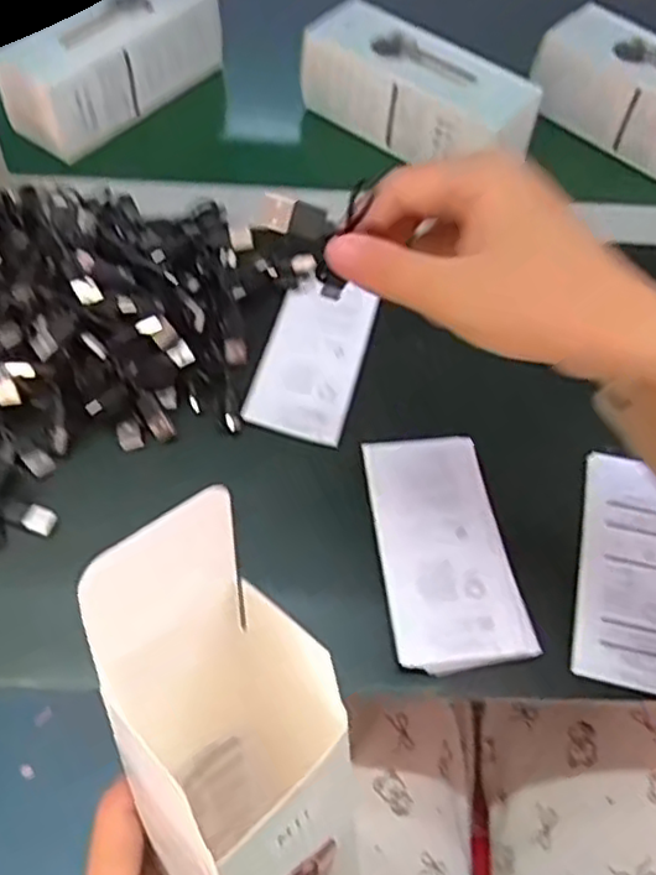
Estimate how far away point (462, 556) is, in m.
0.394
